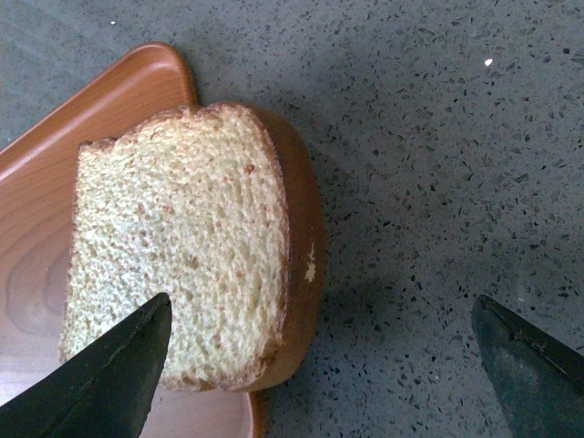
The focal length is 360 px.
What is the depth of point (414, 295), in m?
0.130
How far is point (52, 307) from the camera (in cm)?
21.4
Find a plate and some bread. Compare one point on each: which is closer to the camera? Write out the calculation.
Plate: at (149, 81), depth ≈ 20.4 cm
Bread: at (197, 205), depth ≈ 13.4 cm
Compare the depths: 13.4 < 20.4
Closer to the camera: bread
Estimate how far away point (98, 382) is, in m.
0.067
